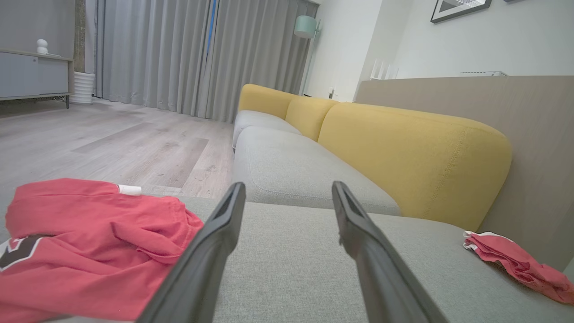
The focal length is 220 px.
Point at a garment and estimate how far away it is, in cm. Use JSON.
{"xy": [98, 242], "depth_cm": 19.1}
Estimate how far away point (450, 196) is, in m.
0.725
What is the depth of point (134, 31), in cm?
285.1
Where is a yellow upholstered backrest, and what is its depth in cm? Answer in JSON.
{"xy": [435, 157], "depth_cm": 73.6}
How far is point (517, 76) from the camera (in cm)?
78.9
